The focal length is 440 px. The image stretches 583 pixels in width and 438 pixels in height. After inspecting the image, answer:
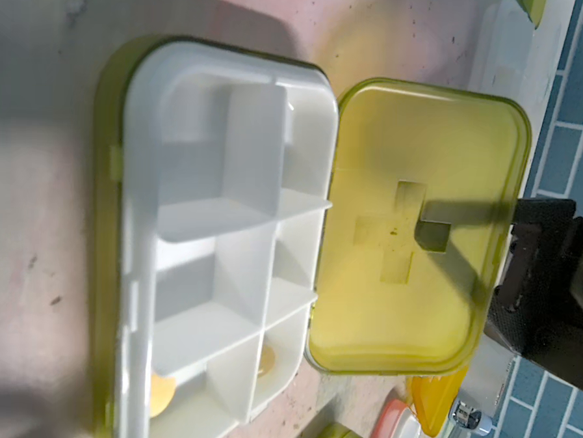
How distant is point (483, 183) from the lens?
5.63 inches

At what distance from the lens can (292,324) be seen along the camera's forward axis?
126 millimetres

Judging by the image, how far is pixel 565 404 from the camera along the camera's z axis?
25.42 inches

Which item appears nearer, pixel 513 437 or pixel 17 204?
pixel 17 204

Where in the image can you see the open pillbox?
(213, 254)

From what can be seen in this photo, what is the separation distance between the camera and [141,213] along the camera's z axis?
3.07 inches

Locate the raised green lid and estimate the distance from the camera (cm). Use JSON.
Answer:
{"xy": [409, 231], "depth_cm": 14.6}

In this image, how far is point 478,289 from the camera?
0.15 meters

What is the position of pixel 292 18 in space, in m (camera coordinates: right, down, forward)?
(0.000, -0.051, 0.119)

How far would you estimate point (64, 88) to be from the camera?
78mm

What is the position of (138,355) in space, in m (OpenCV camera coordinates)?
(-0.030, 0.025, 0.087)

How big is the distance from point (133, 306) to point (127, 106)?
34 mm

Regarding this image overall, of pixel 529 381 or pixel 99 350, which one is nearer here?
pixel 99 350

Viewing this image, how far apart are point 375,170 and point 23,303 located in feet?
0.33

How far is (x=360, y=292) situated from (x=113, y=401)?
8.3 centimetres

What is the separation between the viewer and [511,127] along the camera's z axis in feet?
0.45

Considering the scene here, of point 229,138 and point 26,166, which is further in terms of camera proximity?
point 229,138

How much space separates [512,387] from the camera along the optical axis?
688 millimetres

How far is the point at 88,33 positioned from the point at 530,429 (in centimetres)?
80.9
